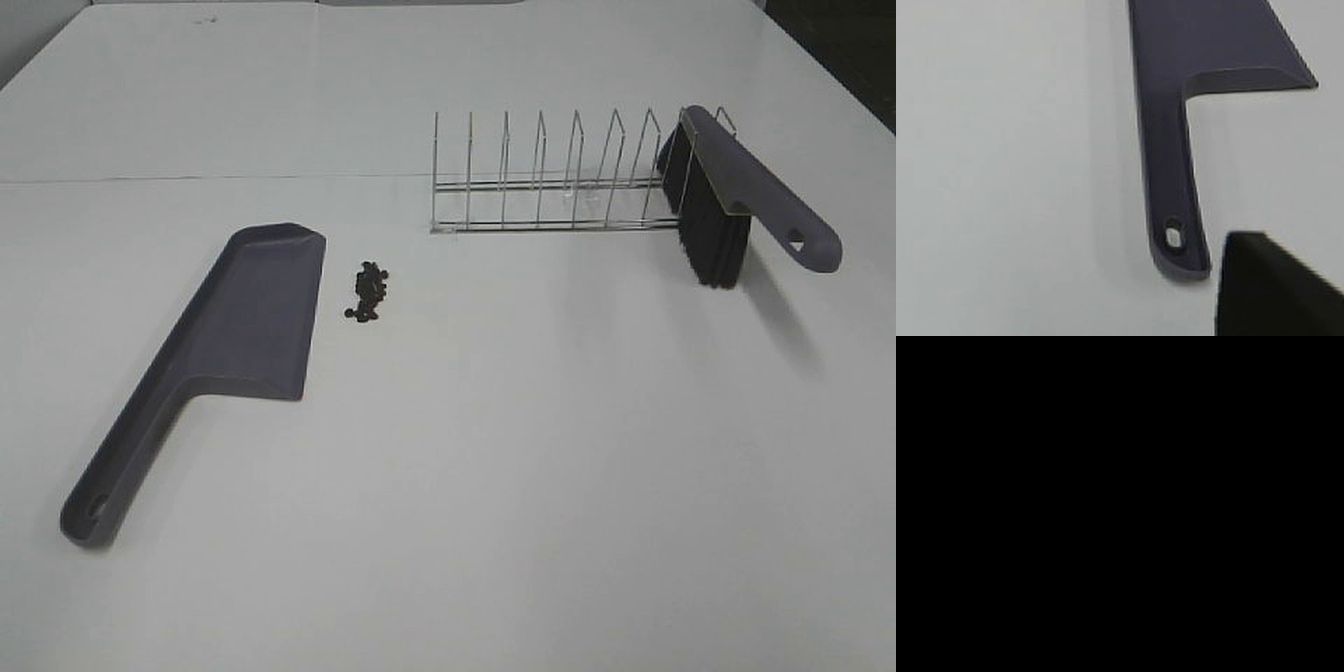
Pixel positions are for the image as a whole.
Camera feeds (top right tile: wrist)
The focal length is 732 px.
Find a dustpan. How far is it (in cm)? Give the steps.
Position in the image: (1197, 24)
Edge pixels: (1136, 92), (1313, 76)
Apparent size = √((1313 - 1136)² + (92 - 76)²) = 178 px
Physical size ≈ 10.9 cm
Depth = focal length · physical size / apparent size = 732 · 10.9 / 178 = 44.8 cm
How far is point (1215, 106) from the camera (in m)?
0.45
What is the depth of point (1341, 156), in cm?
42.1
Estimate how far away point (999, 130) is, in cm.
45.7
